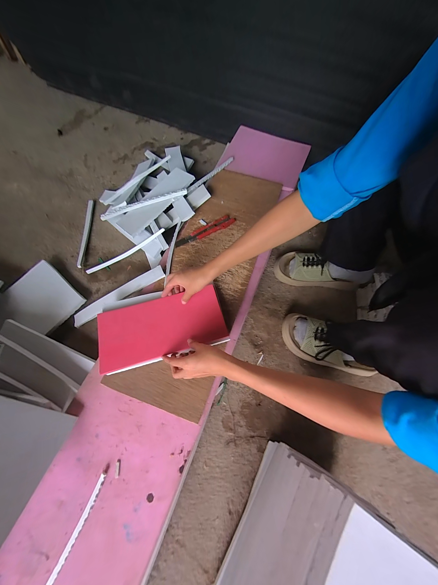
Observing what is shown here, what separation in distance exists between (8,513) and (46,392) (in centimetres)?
17.7

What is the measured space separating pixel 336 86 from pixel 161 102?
682 millimetres

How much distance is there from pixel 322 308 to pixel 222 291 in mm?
294

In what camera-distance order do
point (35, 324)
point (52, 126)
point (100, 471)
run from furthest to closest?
point (52, 126)
point (35, 324)
point (100, 471)

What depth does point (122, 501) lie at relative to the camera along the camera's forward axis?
349 millimetres

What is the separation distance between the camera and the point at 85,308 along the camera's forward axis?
1.672 feet

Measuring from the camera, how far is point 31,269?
1.775 ft

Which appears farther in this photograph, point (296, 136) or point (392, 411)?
point (296, 136)

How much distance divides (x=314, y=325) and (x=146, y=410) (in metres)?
0.430

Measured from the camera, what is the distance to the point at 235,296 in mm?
487

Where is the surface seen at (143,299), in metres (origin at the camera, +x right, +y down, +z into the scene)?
(-0.180, 0.017, 0.455)

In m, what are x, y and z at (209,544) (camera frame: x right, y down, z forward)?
(-0.018, 0.489, 0.369)

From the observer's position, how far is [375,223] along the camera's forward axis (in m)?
0.401

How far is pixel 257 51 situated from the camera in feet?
1.792

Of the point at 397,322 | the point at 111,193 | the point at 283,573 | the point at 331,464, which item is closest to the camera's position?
the point at 397,322

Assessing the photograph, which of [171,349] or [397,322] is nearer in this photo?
[397,322]

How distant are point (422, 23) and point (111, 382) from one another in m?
1.085

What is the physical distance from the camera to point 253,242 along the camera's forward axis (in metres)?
0.345

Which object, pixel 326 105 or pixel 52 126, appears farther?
pixel 52 126

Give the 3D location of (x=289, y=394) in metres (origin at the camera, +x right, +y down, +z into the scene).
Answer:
(0.102, 0.147, 0.274)

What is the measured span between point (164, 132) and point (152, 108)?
0.354ft

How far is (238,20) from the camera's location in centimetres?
54.9

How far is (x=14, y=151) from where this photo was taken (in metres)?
0.797
